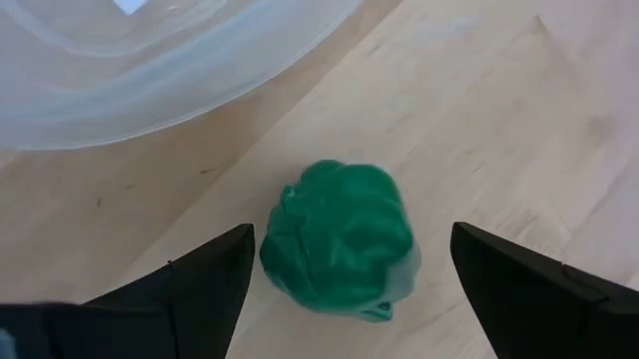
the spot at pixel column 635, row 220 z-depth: 22 cm
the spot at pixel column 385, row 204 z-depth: 11 cm
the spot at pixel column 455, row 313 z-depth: 17 cm
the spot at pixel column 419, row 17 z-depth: 16 cm
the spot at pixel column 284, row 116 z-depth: 14 cm
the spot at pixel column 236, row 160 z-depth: 13 cm
